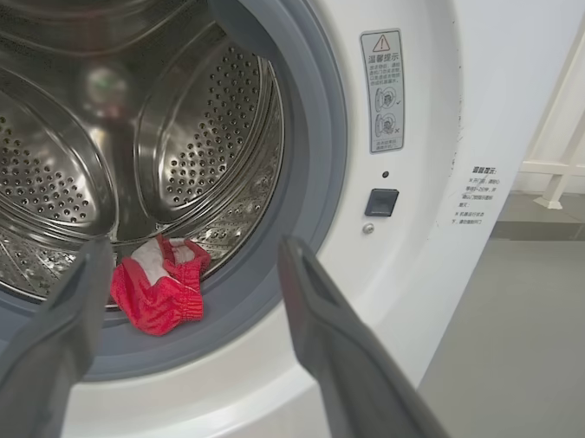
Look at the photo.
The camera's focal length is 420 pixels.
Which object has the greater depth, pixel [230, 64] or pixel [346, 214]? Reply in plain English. Pixel [230, 64], I'd say.
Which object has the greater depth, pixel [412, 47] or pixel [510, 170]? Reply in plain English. Pixel [510, 170], I'd say.
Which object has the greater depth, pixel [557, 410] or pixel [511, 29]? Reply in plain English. Pixel [557, 410], I'd say.
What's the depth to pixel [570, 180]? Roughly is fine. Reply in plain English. Roughly 183 centimetres.
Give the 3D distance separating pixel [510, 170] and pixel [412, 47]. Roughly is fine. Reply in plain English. 13 centimetres or so.
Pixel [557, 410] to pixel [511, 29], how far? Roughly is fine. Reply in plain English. Close to 87 centimetres.
